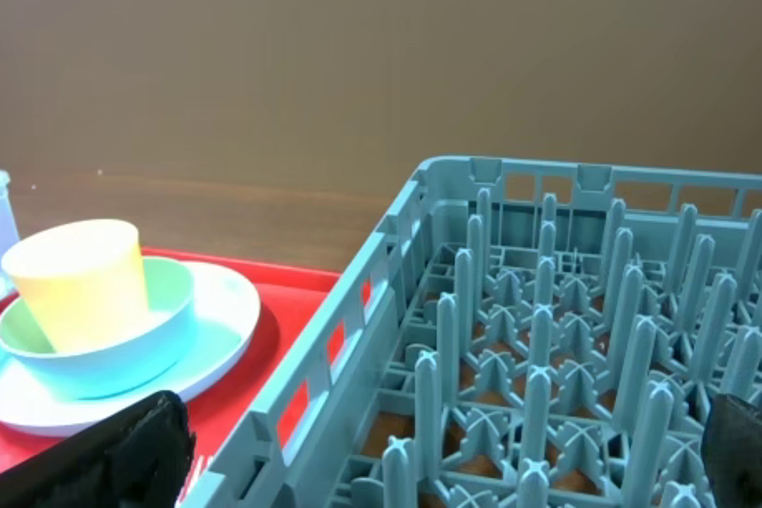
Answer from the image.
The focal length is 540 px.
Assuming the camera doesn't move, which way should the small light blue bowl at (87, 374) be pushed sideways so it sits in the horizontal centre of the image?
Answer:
right
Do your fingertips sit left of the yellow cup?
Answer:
no
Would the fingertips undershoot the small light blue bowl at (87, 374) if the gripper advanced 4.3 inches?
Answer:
yes
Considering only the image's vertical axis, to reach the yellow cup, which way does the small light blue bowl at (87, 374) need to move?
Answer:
up
